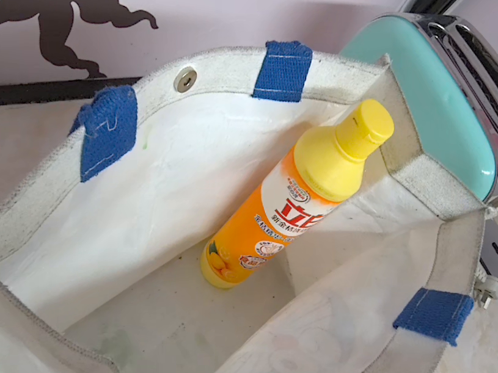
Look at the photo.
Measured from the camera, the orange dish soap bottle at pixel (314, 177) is 28.4 cm away.
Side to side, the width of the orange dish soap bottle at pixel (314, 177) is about 5.1 cm.
